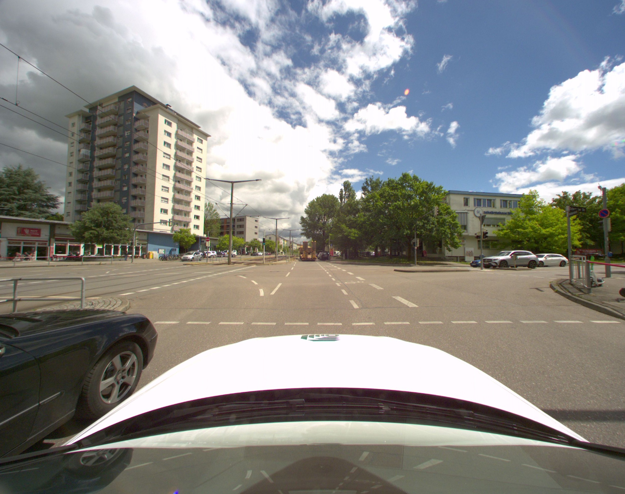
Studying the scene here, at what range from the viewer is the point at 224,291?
8.79m

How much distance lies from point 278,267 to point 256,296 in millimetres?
15526

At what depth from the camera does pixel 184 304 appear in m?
6.62

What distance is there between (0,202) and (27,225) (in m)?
21.8

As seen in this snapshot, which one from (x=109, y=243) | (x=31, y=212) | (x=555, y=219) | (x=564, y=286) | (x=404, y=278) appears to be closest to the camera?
(x=564, y=286)

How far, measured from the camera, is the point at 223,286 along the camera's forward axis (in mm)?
10045

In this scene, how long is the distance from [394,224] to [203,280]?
86.5ft

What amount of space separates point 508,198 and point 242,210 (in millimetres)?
39971

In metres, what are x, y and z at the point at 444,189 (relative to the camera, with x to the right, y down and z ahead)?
(16.67, -7.23, 30.60)

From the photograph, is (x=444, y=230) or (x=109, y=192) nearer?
(x=444, y=230)

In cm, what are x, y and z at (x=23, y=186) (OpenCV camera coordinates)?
(-6066, -1211, 4840)

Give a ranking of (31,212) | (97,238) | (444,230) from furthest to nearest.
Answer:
(31,212), (97,238), (444,230)

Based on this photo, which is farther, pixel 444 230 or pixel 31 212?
pixel 31 212

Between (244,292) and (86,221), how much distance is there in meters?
40.6

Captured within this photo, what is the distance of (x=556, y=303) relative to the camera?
6.25 m

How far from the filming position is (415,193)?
29.9 meters

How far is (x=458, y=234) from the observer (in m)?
30.0

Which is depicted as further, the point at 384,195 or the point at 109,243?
the point at 109,243

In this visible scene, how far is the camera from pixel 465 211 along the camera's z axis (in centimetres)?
3461

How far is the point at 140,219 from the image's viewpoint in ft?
186

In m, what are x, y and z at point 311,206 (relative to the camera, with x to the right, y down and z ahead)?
(-1.90, -12.86, 77.11)

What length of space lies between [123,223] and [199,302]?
4140 cm

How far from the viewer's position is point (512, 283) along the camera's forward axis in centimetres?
984
